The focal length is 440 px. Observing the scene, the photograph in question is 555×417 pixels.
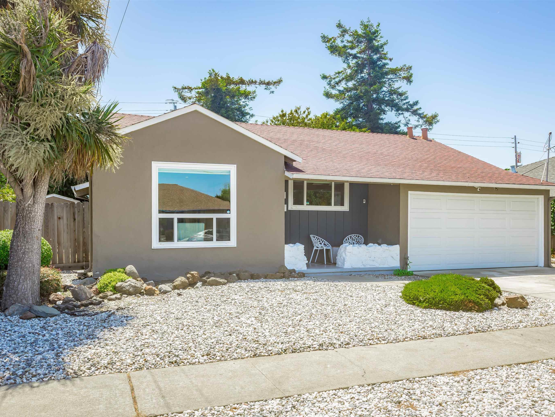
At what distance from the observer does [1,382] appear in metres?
3.78

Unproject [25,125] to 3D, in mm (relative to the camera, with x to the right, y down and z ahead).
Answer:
(-3390, -1110, 5971)

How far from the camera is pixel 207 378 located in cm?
396

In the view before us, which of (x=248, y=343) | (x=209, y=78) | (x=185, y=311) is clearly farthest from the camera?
(x=209, y=78)

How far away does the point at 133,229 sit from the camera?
9.17 metres

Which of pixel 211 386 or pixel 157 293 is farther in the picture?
pixel 157 293

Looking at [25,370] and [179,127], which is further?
[179,127]

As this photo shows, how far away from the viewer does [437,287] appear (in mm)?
7114

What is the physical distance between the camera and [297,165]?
11.1 metres

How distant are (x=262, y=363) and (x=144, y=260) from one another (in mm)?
5536

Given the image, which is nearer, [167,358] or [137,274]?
[167,358]

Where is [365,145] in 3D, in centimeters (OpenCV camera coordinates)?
(294, -210, 1462)

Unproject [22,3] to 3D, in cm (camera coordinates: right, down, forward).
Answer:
(-336, -270, 585)

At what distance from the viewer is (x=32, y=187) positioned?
21.0 feet

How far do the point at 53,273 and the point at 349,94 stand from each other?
1166 inches

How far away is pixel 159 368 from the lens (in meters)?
4.20

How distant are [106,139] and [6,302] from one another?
2676 mm

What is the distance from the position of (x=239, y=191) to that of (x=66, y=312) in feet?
15.1

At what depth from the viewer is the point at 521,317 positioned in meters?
6.44

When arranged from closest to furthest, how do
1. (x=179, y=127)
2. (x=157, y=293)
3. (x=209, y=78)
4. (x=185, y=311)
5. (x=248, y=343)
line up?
(x=248, y=343) < (x=185, y=311) < (x=157, y=293) < (x=179, y=127) < (x=209, y=78)

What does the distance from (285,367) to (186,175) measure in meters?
6.15

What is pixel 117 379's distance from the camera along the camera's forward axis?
3.90m

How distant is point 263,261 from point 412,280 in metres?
3.41
